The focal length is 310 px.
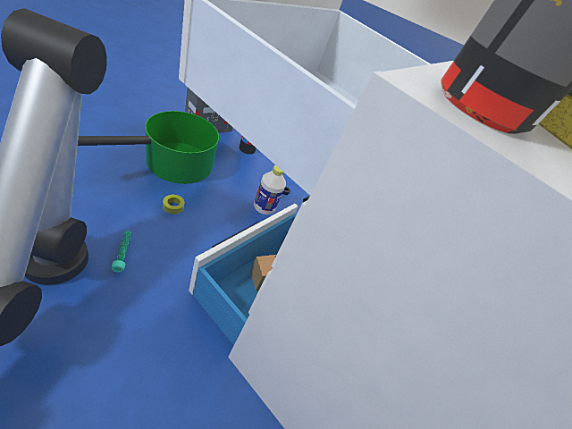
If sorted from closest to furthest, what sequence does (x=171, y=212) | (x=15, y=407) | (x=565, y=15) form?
(x=565, y=15) → (x=15, y=407) → (x=171, y=212)

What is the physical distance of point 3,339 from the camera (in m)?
0.43

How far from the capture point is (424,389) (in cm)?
31.2

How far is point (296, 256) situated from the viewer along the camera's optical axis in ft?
1.21

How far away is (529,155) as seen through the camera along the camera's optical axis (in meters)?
0.21

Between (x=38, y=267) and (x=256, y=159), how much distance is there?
68.9 centimetres

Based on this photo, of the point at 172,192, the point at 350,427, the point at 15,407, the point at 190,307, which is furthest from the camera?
the point at 172,192

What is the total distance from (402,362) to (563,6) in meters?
0.30

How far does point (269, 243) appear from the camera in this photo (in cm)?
79.6

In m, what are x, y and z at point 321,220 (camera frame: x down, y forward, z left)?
(0.006, 0.320, -0.036)

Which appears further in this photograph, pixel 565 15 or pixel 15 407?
pixel 15 407

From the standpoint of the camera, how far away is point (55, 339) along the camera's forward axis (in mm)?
559

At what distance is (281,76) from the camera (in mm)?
310

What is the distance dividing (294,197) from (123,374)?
65.7cm

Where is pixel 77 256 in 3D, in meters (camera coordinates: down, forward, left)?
(0.086, 0.635, 0.421)

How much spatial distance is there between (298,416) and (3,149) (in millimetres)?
591

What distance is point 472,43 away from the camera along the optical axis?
0.22m

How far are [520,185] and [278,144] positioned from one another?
0.734ft

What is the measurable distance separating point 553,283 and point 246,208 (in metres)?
0.78

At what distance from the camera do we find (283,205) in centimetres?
98.5

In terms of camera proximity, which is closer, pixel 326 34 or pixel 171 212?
pixel 326 34

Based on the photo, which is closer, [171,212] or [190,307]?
[190,307]

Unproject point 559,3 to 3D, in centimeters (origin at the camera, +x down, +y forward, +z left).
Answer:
(-11.9, 17.7, -15.4)
